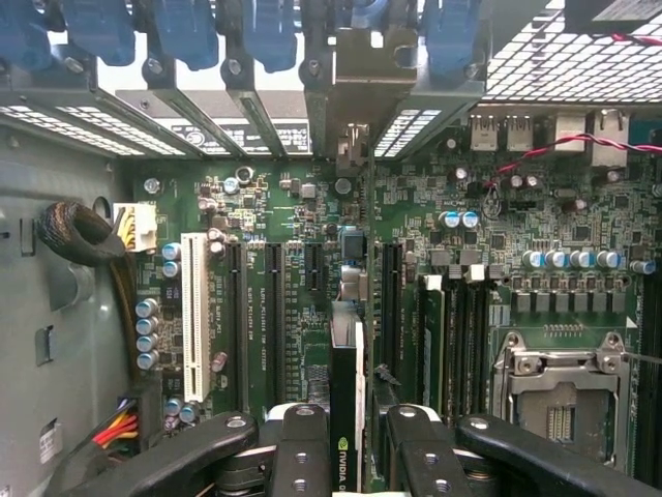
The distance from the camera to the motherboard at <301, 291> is 21.7 centimetres.
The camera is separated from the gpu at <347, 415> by 12.2 centimetres.
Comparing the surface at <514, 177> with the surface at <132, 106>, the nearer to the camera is the surface at <132, 106>.
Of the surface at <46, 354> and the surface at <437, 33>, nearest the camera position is the surface at <437, 33>.
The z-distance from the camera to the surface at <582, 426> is 22.2 centimetres.
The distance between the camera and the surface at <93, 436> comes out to 17.4 centimetres.
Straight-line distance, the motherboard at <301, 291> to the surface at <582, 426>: 17.2 centimetres.
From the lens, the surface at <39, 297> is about 15.4 centimetres away.
